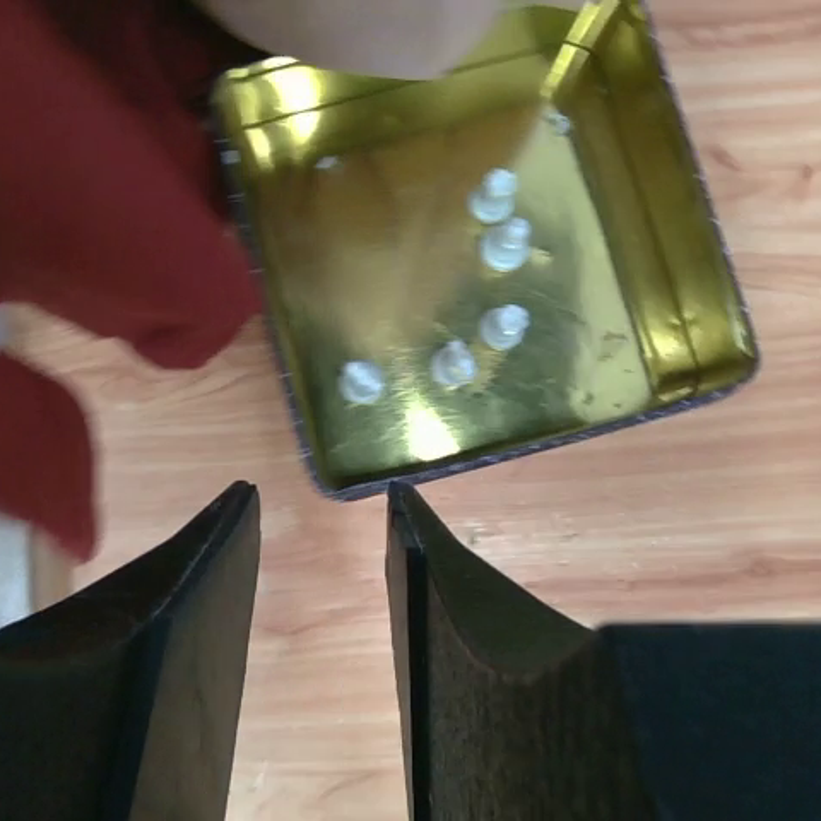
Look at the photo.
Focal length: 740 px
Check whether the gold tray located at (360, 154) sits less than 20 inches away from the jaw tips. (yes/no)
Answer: Yes.
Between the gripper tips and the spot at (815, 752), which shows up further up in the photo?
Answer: The gripper tips.
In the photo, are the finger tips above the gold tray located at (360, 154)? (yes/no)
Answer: No.
